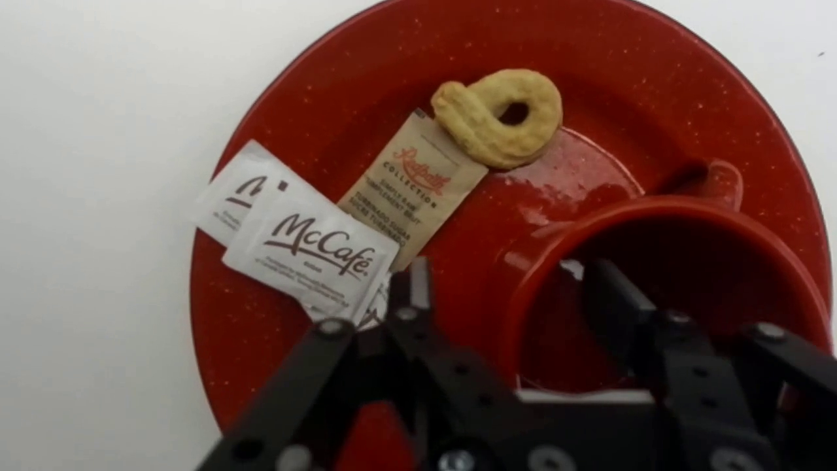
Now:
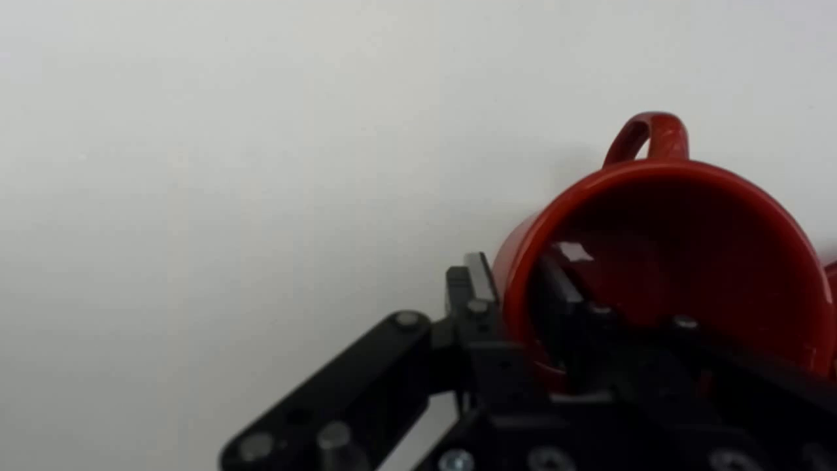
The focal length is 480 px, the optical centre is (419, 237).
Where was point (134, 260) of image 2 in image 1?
out of view
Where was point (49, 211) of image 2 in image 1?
out of view
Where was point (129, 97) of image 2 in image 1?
out of view
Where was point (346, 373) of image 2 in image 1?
on the gripper
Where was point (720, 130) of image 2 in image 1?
out of view
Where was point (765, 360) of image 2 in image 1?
on the gripper
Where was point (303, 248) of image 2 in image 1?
out of view
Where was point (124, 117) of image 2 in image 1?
out of view
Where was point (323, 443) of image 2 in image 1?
on the gripper
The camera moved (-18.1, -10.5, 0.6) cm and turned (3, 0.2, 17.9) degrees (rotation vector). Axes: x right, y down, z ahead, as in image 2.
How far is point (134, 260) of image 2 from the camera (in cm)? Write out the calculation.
In image 1: out of view, so can't triangulate
Depth ~ 22.9 cm
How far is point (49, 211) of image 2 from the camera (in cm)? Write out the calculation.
In image 1: out of view, so can't triangulate
Depth ~ 23.1 cm
